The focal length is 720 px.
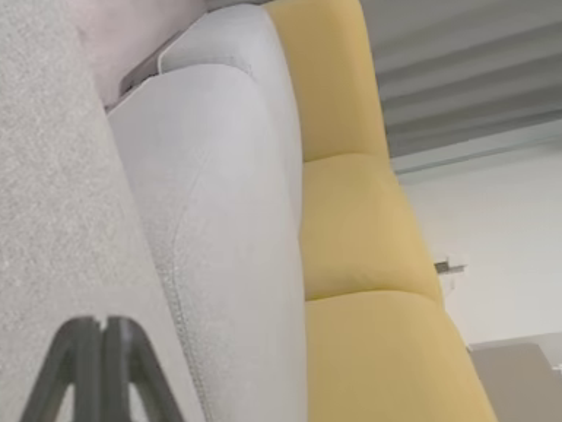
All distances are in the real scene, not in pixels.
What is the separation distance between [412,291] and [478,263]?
818 millimetres

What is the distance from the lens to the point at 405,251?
2028 mm

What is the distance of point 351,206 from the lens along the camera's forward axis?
7.870ft

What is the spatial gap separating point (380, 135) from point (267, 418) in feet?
7.794

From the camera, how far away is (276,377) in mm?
889

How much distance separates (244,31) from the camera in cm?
208.1

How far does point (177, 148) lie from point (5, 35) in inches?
26.48

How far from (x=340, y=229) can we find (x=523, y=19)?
2.023 meters

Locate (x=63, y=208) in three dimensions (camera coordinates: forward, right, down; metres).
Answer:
(0.279, -0.086, -0.002)

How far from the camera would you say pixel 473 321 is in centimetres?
223.6

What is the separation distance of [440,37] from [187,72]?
2.508 meters

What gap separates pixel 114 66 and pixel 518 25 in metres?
2.525

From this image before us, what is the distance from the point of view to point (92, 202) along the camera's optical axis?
1.036 feet

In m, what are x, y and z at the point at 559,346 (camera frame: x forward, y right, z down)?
(2.100, 0.721, 0.368)

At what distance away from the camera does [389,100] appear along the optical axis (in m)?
3.904

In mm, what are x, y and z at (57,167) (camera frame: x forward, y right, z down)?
(285, -90, -19)

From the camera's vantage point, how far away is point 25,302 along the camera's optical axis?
225mm

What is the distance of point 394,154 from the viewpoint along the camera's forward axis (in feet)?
13.047
